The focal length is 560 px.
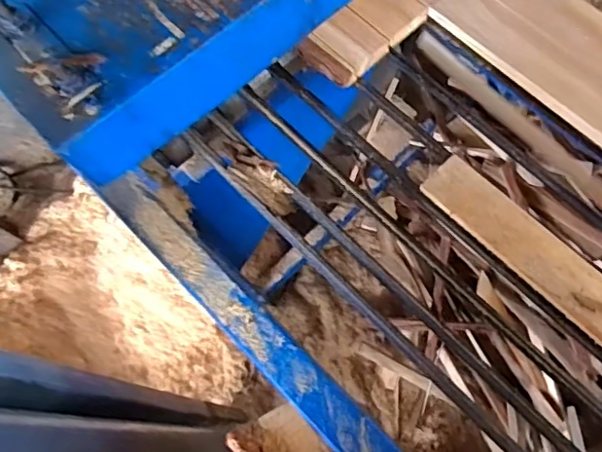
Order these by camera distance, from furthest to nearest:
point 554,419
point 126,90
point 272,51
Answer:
point 554,419
point 272,51
point 126,90

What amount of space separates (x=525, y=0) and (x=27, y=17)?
0.511 m

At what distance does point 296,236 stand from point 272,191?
0.180ft

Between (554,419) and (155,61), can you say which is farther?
(554,419)

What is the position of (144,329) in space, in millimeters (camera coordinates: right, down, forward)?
(-340, 236, 1414)

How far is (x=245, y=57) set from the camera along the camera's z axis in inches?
22.09

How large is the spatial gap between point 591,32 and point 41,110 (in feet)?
1.850

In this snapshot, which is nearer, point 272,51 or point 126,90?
point 126,90

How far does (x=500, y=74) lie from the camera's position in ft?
2.047

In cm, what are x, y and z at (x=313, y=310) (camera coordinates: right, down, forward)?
(4.1, 19.5, 134.3)

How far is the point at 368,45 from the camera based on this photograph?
632 millimetres

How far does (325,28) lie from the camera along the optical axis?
619 millimetres

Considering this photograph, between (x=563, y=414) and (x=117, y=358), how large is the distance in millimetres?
1086

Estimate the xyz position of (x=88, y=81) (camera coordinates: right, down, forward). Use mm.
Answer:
(-171, -124, 523)

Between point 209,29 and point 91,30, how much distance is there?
0.104 metres

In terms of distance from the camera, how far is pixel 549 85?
60.6 cm

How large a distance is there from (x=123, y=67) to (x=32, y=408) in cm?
33.2

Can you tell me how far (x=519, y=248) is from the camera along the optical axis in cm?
51.7

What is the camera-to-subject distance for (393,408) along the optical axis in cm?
127.1

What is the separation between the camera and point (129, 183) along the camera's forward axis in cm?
63.7

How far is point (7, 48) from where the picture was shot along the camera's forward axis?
0.555 meters

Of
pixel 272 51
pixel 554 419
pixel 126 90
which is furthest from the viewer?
pixel 554 419
